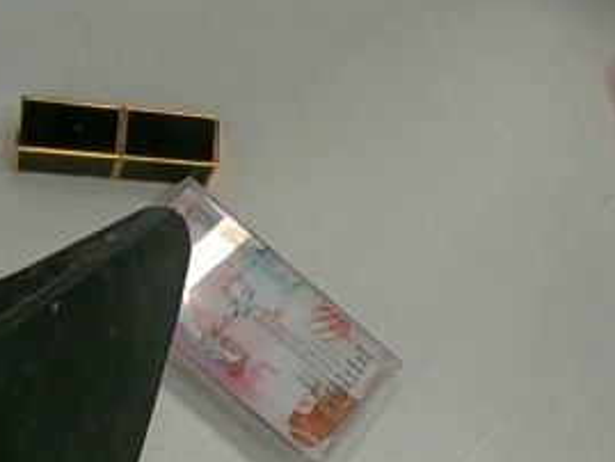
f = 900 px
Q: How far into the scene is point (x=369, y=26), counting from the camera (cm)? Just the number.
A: 43.7
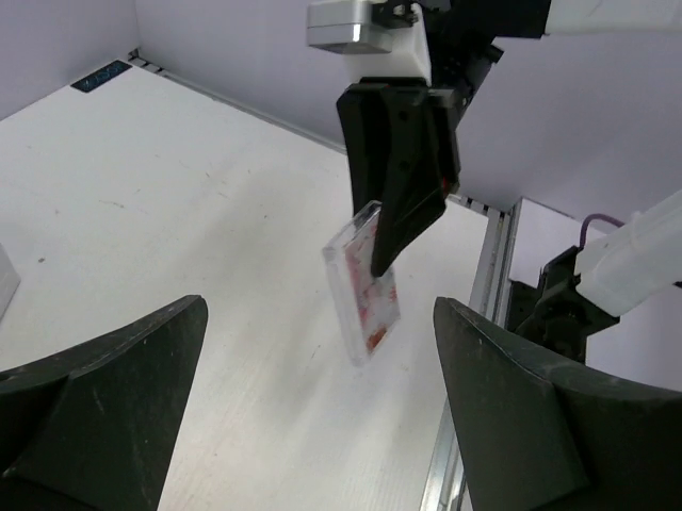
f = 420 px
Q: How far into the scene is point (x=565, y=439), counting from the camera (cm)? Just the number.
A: 6.3
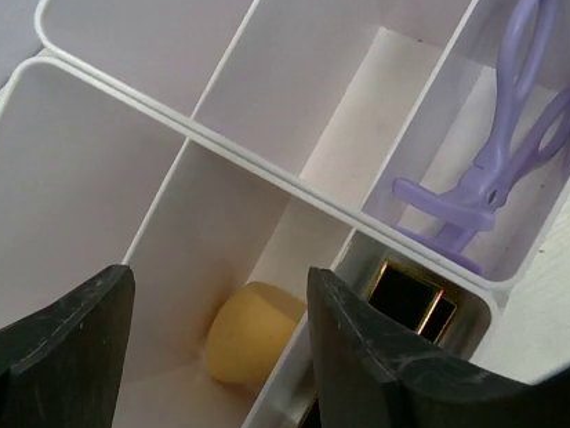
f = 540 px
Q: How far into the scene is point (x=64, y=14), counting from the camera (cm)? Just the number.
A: 15.2
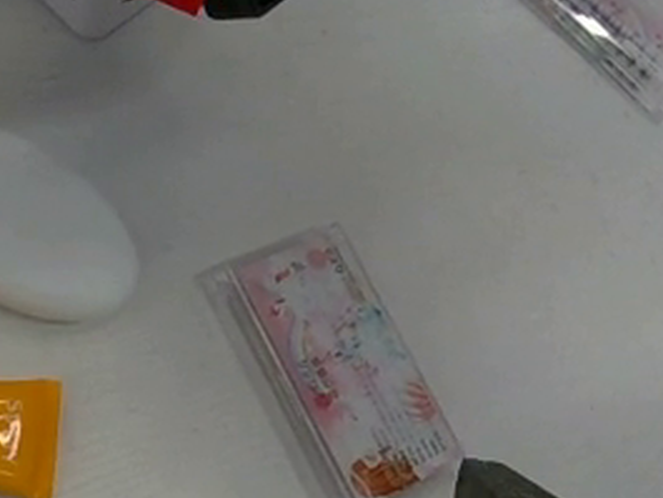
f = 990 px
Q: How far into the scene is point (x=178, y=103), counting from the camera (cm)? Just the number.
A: 42.6
